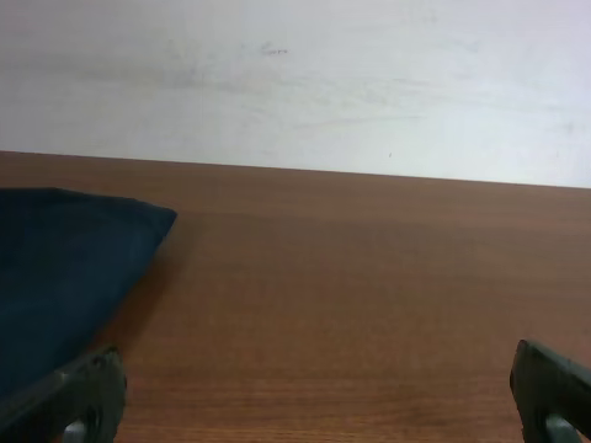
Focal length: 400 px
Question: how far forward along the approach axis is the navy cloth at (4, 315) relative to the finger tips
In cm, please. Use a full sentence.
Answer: Depth-wise, along the approach, the navy cloth at (4, 315) lies in front of the fingers by 13.4 centimetres.

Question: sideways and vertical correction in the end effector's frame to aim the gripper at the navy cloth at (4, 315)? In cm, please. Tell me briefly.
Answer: Move 20.7 centimetres to the left and 9.7 centimetres down.

